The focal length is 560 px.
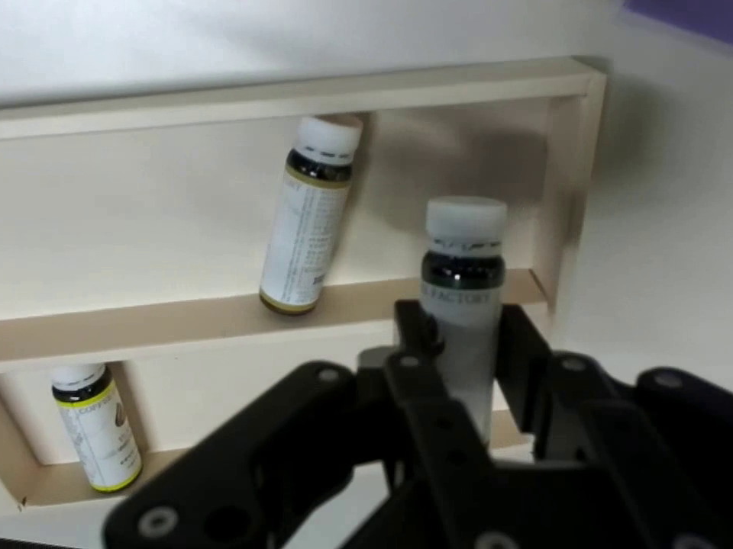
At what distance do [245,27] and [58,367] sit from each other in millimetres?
146

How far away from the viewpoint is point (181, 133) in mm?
197

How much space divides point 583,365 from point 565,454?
2.2cm

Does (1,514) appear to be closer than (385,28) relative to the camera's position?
No

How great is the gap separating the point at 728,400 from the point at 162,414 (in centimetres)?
23.3

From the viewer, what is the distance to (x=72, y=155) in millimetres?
197

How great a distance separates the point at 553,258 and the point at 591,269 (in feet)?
0.134

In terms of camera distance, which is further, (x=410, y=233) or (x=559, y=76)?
(x=410, y=233)

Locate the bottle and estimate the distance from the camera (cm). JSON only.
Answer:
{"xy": [464, 305], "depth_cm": 15.8}

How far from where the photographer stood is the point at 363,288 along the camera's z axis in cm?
23.7

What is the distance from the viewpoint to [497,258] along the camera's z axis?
0.161 metres

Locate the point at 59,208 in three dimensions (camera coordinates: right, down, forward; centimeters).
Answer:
(-11.3, -2.4, 20.6)

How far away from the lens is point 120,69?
0.185m

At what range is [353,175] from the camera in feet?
0.696

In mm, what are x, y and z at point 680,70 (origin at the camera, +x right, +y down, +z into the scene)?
(115, -75, 206)

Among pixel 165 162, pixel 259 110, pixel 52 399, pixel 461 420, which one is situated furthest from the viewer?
pixel 52 399

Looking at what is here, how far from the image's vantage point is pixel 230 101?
17.3 cm

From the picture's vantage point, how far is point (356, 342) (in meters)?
0.253
